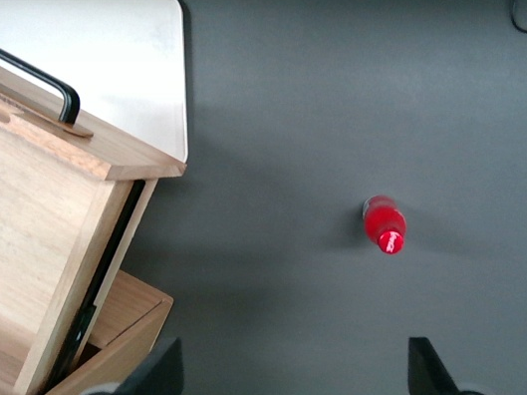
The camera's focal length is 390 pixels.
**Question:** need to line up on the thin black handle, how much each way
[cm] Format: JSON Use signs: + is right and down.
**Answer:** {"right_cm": -21.1, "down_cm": -12.0}

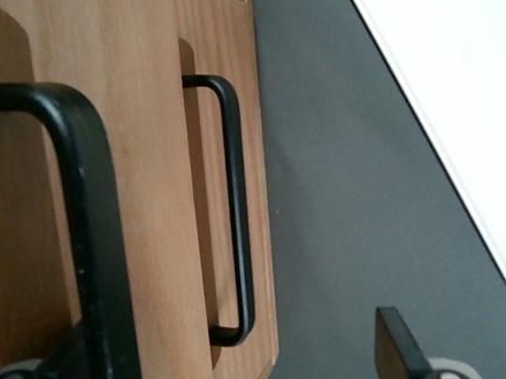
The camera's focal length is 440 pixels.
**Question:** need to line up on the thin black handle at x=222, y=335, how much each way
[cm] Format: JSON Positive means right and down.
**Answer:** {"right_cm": -2.0, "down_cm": 7.3}

